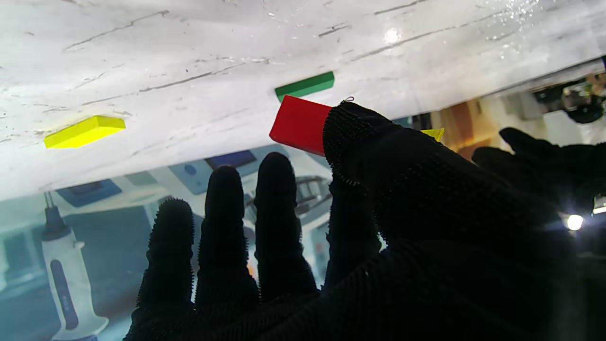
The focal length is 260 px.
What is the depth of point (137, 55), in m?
0.100
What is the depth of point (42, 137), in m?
0.154
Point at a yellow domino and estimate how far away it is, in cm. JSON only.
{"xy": [85, 131], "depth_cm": 14.7}
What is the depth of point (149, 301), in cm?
11.1
